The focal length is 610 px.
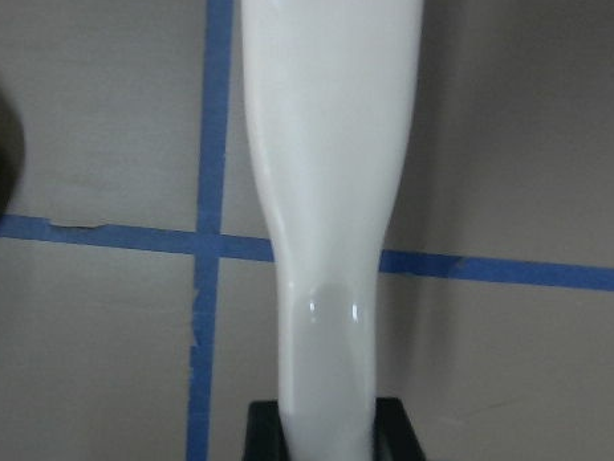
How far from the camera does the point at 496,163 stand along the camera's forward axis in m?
0.233

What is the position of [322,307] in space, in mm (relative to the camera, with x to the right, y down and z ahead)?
(4, 18, 141)

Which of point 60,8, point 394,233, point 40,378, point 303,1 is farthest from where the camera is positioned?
point 40,378

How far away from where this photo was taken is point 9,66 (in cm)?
22.0

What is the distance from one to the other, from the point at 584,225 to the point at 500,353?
0.062 m

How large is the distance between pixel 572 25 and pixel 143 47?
0.152 metres

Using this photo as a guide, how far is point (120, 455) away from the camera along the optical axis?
10.92 inches

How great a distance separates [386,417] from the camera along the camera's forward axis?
0.147 metres

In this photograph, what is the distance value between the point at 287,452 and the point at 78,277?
0.461ft

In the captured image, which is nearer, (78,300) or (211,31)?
(211,31)

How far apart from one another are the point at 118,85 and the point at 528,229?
0.165 metres

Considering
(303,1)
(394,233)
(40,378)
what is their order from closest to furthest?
(303,1) < (394,233) < (40,378)

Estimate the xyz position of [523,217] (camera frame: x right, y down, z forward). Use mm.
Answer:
(83, -5, 240)

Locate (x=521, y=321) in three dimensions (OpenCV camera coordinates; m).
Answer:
(0.088, 0.037, 0.254)

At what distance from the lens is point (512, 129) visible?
228 millimetres

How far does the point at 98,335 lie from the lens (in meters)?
0.257

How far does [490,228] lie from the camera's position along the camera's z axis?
24.1 cm

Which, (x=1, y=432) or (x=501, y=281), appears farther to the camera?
(x=1, y=432)

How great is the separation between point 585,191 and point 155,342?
0.182m

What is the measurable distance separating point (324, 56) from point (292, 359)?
0.233 feet

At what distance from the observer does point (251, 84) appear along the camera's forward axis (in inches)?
5.78

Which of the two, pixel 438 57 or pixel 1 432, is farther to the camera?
pixel 1 432

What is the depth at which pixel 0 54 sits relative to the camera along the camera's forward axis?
21.8 cm
